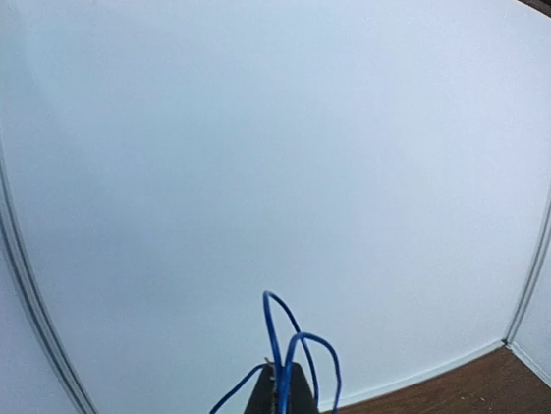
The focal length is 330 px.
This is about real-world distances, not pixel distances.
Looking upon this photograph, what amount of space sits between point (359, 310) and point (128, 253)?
0.449 metres

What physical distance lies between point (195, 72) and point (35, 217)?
1.108 ft

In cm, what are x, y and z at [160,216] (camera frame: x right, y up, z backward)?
(-17.4, -1.5, -48.0)

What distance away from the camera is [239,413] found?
0.661 m

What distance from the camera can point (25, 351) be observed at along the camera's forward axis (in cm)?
40.5

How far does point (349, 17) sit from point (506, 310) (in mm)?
898

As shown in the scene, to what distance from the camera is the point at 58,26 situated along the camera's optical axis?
0.351 metres

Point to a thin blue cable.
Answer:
(271,325)

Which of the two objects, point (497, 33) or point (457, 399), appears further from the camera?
point (457, 399)

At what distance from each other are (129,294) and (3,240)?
23.3cm

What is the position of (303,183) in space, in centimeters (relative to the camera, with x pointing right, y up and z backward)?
(4.5, 3.7, -51.5)

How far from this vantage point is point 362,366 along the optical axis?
692mm

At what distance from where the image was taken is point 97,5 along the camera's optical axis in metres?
0.356

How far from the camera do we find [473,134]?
56.0 cm

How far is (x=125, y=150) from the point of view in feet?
1.431

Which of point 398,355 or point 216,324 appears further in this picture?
point 398,355

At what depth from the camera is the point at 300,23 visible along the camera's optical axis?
16.89 inches

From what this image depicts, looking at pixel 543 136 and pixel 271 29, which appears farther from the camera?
pixel 543 136
